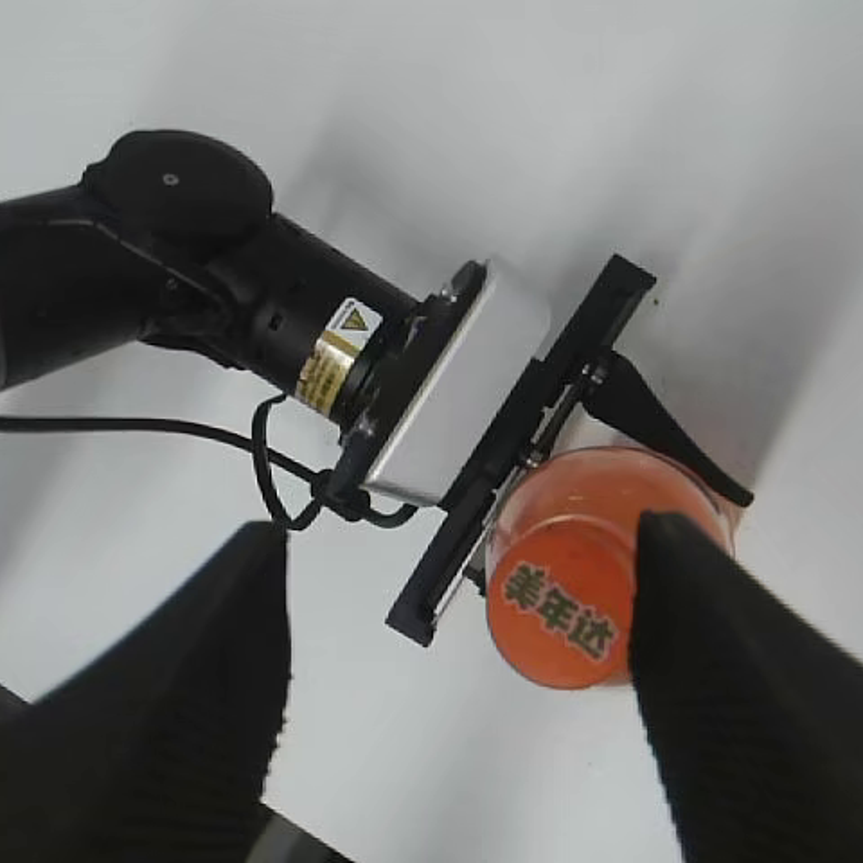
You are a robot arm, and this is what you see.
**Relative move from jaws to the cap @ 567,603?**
It's 2.4 centimetres to the right, 5.0 centimetres down and 6.1 centimetres forward.

